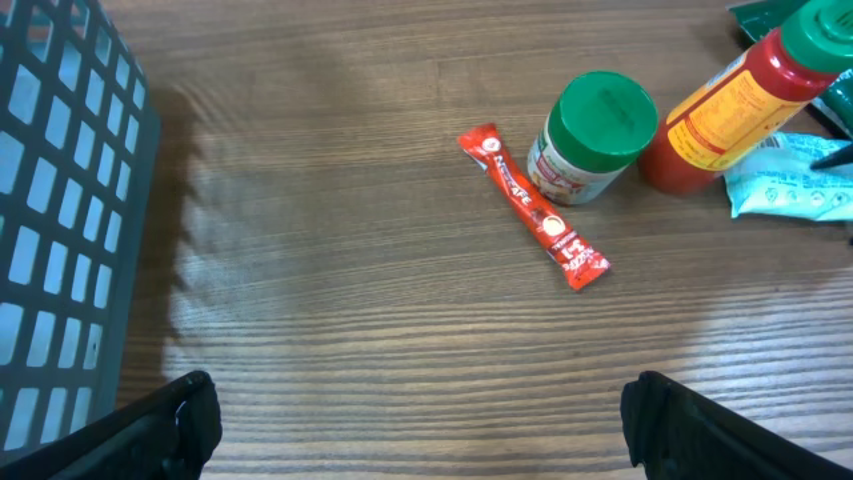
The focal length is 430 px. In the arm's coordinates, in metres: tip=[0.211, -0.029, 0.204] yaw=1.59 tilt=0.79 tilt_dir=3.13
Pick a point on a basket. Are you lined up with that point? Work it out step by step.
Basket: at (77, 115)
Going straight down, the gripper lands at: (415, 391)
Gap right in the picture ≈ -0.194 m
Gap up in the picture ≈ 0.145 m
Picture right, in the arm's axes = (cos(yaw), sin(yaw)) = (cos(1.59), sin(1.59)) = (-0.019, 1.000)
Picture up, in the arm's axes = (-sin(yaw), cos(yaw)) = (-1.000, -0.019)
Move = gap right · picture right + gap up · picture up = -0.194 · (-0.019, 1.000) + 0.145 · (-1.000, -0.019) = (-0.141, -0.197) m
Target = tip + move = (0.211, -0.029) + (-0.141, -0.197) = (0.070, -0.226) m
Length of the move = √((-0.141)² + (-0.197)²) = 0.242 m
Lined up (within 0.02 m)? 0.242 ≥ 0.02, so no
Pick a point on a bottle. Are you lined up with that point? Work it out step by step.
Bottle: at (739, 108)
Going straight down, the gripper lands at: (415, 391)
Gap right in the picture ≈ 0.195 m
Gap up in the picture ≈ 0.166 m
Picture right, in the arm's axes = (cos(yaw), sin(yaw)) = (cos(1.59), sin(1.59)) = (-0.019, 1.000)
Picture up, in the arm's axes = (-sin(yaw), cos(yaw)) = (-1.000, -0.019)
Move = gap right · picture right + gap up · picture up = 0.195 · (-0.019, 1.000) + 0.166 · (-1.000, -0.019) = (-0.170, 0.192) m
Target = tip + move = (0.211, -0.029) + (-0.170, 0.192) = (0.041, 0.163) m
Length of the move = √((-0.170)² + 0.192²) = 0.256 m
Lined up (within 0.02 m)? 0.256 ≥ 0.02, so no
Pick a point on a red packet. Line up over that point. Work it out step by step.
Red packet: at (584, 264)
Going straight down, the gripper lands at: (415, 391)
Gap right in the picture ≈ 0.124 m
Gap up in the picture ≈ 0.091 m
Picture right, in the arm's axes = (cos(yaw), sin(yaw)) = (cos(1.59), sin(1.59)) = (-0.019, 1.000)
Picture up, in the arm's axes = (-sin(yaw), cos(yaw)) = (-1.000, -0.019)
Move = gap right · picture right + gap up · picture up = 0.124 · (-0.019, 1.000) + 0.091 · (-1.000, -0.019) = (-0.093, 0.122) m
Target = tip + move = (0.211, -0.029) + (-0.093, 0.122) = (0.118, 0.093) m
Length of the move = √((-0.093)² + 0.122²) = 0.153 m
Lined up already (within 0.02 m)? 0.153 ≥ 0.02, so no
